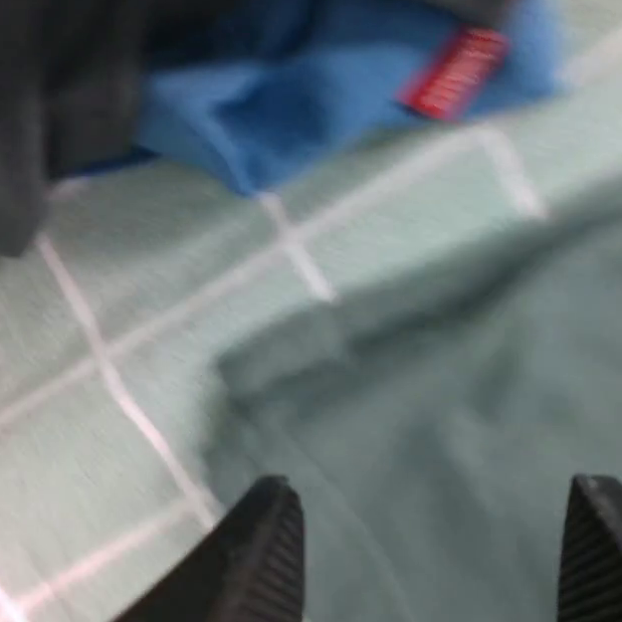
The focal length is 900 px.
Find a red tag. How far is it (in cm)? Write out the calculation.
Pixel: (446, 86)
Endpoints: (421, 114), (496, 32)
Span in the image = √((496 − 421)² + (114 − 32)²) = 111 px
Physical span ≈ 2.2 cm
Depth = focal length × physical span / span in the image = 900 × 2.2 / 111 = 17.8 cm
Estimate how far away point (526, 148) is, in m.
0.19
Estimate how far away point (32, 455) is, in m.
0.20
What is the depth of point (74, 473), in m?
0.20
